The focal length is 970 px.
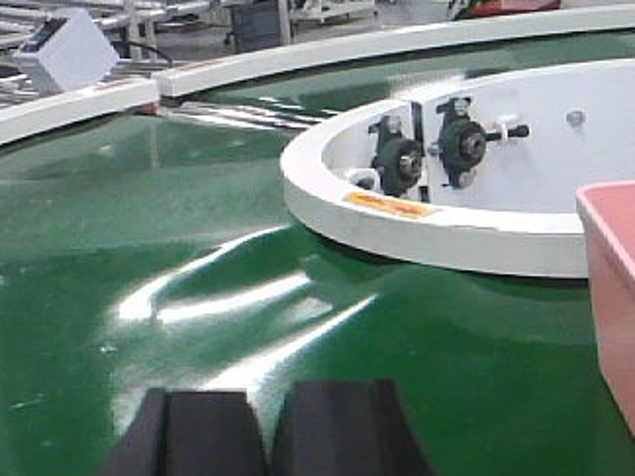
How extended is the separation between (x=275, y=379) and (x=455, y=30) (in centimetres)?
122.4

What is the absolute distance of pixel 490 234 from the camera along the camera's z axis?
65.3 centimetres

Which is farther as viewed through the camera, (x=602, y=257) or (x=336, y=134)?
(x=336, y=134)

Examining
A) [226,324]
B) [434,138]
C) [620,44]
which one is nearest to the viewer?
[226,324]

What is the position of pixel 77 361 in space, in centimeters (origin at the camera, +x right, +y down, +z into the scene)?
(-15.2, 7.8, 61.0)

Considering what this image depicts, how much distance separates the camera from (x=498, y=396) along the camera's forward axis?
0.520 metres

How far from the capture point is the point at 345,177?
0.983 meters

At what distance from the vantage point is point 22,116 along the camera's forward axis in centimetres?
130.3

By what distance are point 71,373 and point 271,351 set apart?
0.124 meters

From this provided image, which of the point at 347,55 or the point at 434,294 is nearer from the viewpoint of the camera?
the point at 434,294

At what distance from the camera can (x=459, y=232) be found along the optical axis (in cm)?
66.5

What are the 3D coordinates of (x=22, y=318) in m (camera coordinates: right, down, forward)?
(-0.211, 0.058, 0.687)

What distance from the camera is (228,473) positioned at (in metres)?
0.104

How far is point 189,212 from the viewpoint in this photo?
0.897m

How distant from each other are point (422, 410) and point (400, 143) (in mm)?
566

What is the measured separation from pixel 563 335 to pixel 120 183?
0.578 m

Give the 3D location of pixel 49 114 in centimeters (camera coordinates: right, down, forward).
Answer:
(-37.5, -17.3, 134.0)

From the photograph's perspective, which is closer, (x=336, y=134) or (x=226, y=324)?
(x=226, y=324)

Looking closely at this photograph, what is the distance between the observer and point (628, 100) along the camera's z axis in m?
1.155

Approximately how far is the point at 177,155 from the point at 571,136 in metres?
0.469

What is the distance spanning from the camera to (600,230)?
45.6cm

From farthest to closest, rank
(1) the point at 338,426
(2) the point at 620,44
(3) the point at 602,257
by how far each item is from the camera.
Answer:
1. (2) the point at 620,44
2. (3) the point at 602,257
3. (1) the point at 338,426

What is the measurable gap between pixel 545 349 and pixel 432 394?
0.260 ft
